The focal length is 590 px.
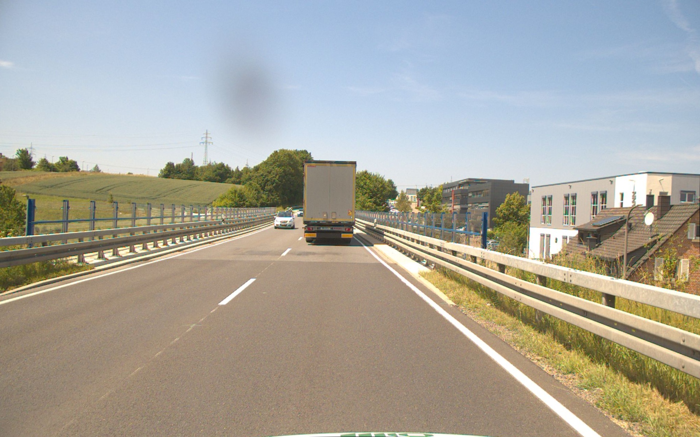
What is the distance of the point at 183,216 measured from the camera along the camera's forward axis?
102 ft

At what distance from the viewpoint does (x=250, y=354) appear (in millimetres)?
6406

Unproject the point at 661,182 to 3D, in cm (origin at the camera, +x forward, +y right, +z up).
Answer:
(7789, 4043, 405)

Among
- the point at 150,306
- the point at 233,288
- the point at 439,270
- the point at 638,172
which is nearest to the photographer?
the point at 150,306

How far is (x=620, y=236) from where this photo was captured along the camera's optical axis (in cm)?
4401

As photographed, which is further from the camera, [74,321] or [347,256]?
[347,256]

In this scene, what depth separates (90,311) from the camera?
30.3 feet

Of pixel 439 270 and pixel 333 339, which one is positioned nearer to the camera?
pixel 333 339

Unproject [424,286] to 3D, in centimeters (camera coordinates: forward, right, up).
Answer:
(1303, 152, -151)

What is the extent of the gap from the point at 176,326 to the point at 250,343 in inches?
62.3

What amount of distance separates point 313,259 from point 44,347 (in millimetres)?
13488

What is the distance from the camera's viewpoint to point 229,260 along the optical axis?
19.2 metres

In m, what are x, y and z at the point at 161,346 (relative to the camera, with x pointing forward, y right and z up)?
(6.76, -2.24, -1.44)

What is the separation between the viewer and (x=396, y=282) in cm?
1391

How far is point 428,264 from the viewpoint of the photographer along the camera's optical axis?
1773 cm

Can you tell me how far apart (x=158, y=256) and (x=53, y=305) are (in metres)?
10.3

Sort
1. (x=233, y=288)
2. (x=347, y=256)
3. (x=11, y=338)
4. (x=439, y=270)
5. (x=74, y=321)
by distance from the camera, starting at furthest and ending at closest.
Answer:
(x=347, y=256) > (x=439, y=270) > (x=233, y=288) > (x=74, y=321) > (x=11, y=338)

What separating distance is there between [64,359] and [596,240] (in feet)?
160

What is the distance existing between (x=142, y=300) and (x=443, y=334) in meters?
5.56

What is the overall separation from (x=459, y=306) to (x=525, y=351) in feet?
11.0

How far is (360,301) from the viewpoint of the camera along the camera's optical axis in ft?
34.8

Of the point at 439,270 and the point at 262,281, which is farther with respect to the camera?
the point at 439,270

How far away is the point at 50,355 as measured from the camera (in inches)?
255
